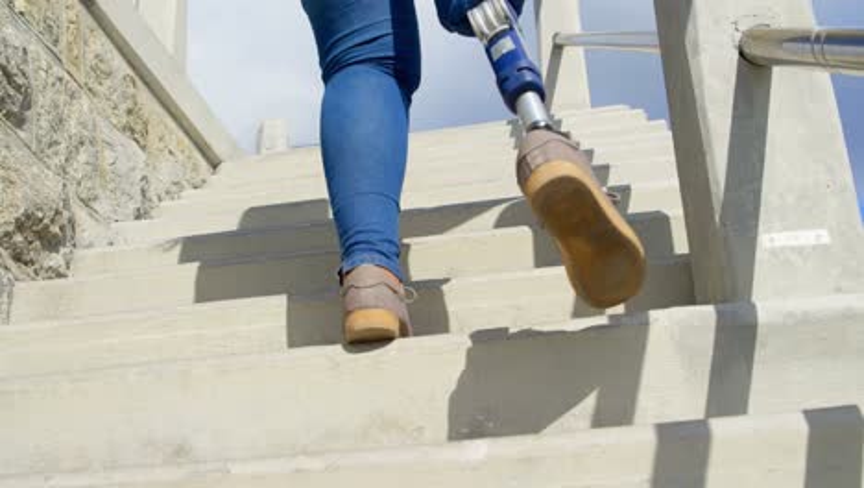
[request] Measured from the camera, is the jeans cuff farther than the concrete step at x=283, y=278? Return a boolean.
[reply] false
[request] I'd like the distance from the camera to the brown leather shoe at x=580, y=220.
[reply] 1.90 m
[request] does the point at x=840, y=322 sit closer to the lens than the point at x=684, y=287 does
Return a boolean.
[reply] true
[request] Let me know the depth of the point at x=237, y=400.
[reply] 2.08 m
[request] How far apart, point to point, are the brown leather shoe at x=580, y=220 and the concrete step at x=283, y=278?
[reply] 0.95 m
